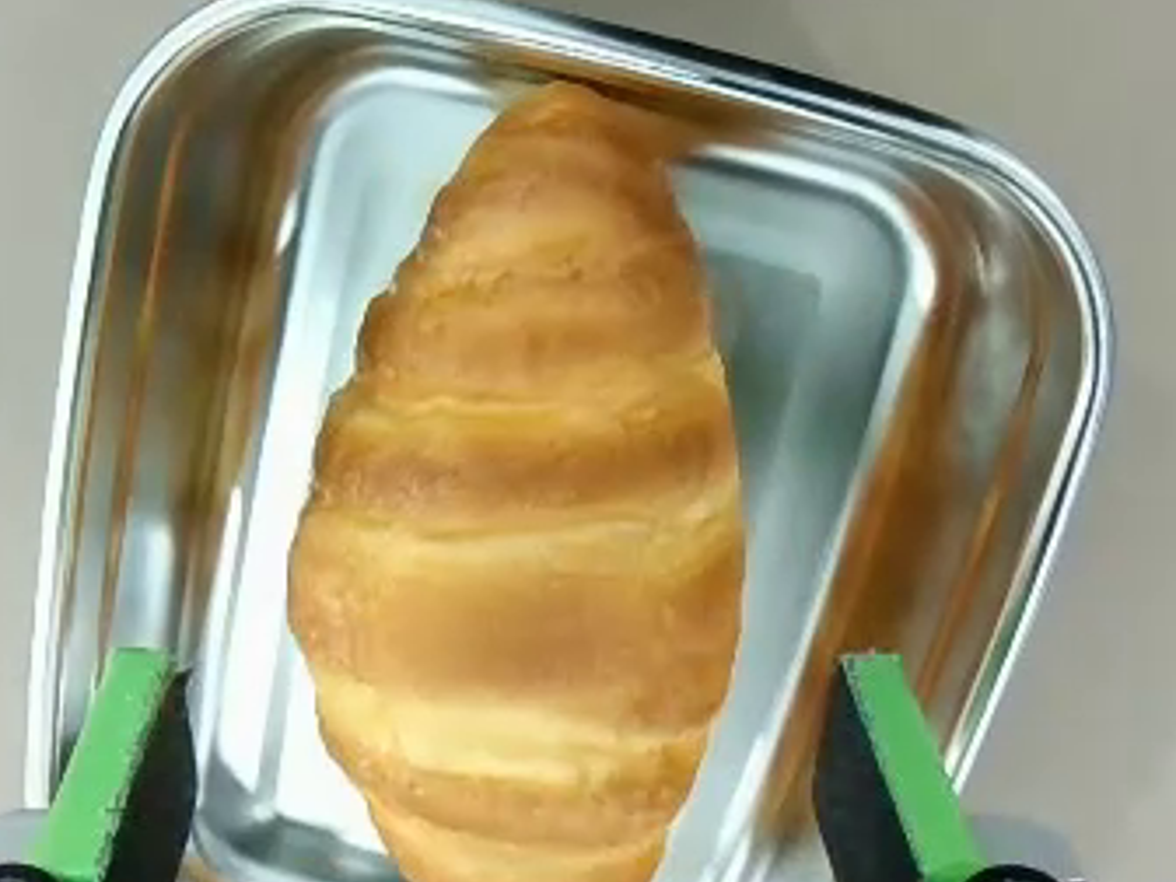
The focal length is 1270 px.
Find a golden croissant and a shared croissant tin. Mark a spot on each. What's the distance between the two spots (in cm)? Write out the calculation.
Golden croissant: at (519, 509), depth ≈ 16.6 cm
Shared croissant tin: at (988, 369), depth ≈ 17.1 cm
Gap across the image ≈ 6.9 cm
Depth gap = 17.1 - 16.6 = 0.5 cm
Total distance = √(gap across the image² + depth gap²) = √(6.9² + 0.5²) = 6.9 cm
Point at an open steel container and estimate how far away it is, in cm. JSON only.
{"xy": [110, 509], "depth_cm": 17.4}
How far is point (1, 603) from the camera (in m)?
0.229
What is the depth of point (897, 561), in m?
0.190
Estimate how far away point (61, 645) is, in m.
0.169
